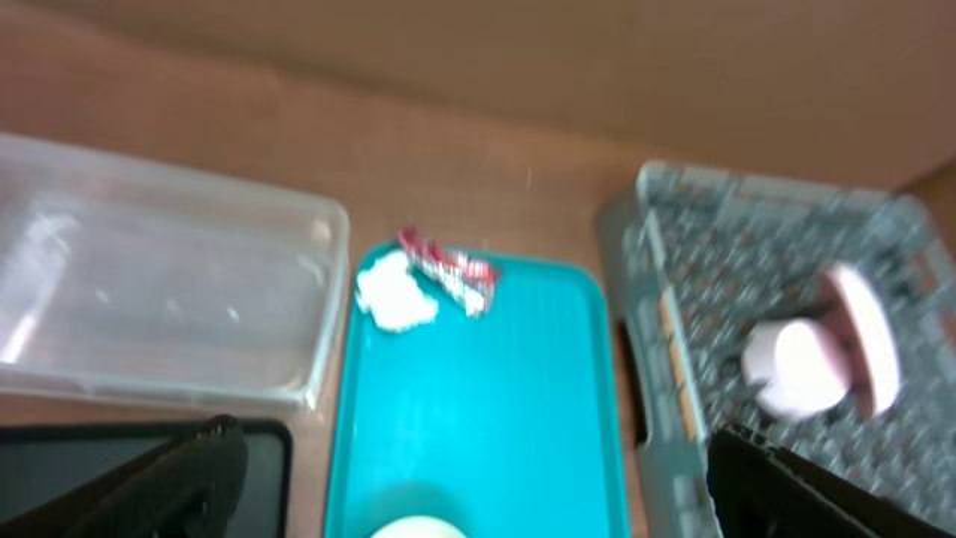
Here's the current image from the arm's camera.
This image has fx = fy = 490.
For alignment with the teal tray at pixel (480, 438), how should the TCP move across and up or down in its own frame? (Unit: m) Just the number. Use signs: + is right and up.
(0.001, -0.310)

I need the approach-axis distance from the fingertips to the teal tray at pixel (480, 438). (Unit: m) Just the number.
0.308

